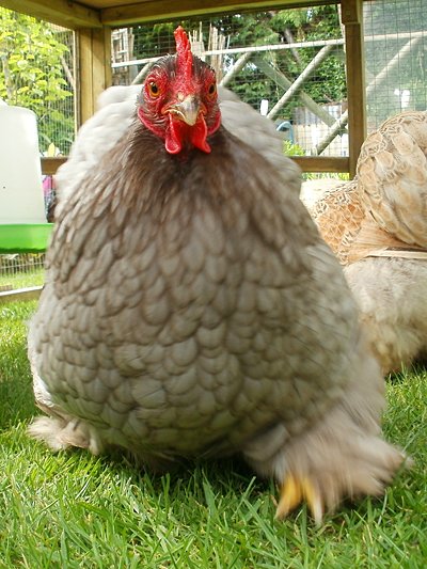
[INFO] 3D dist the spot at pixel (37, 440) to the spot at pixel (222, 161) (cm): 30.0
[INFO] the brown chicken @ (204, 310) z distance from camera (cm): 77.1
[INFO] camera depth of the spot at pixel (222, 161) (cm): 78.4
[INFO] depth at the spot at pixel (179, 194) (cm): 77.9
